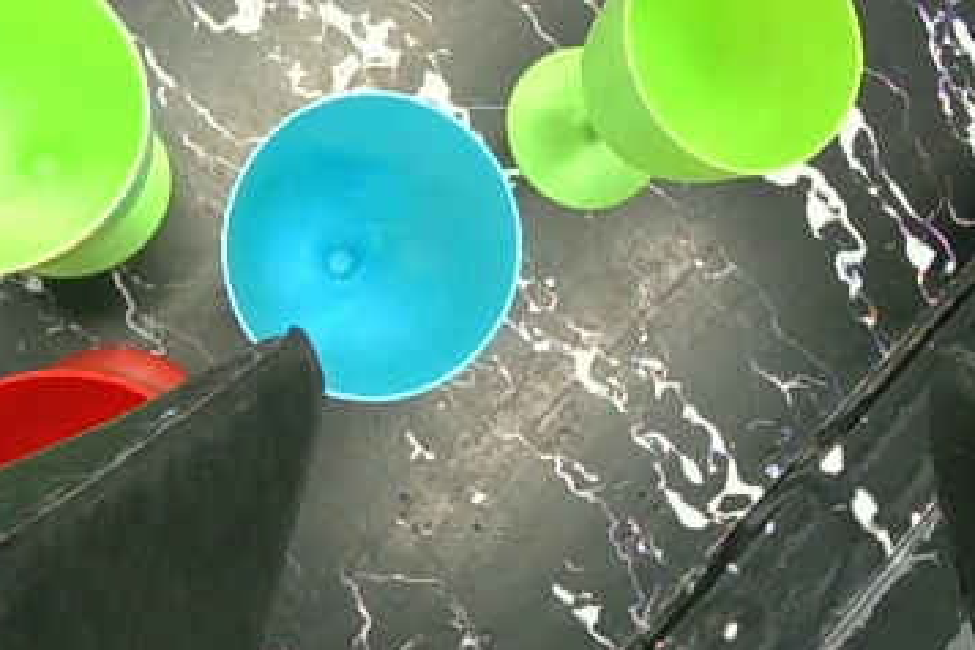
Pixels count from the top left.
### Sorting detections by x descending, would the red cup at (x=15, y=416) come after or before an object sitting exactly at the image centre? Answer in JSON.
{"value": "after"}

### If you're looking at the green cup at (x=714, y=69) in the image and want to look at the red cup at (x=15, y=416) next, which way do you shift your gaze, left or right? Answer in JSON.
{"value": "left"}

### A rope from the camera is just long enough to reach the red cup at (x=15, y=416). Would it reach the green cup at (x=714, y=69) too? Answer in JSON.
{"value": "no"}

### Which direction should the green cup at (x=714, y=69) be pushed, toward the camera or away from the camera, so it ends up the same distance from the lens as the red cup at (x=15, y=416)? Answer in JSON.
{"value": "toward the camera"}

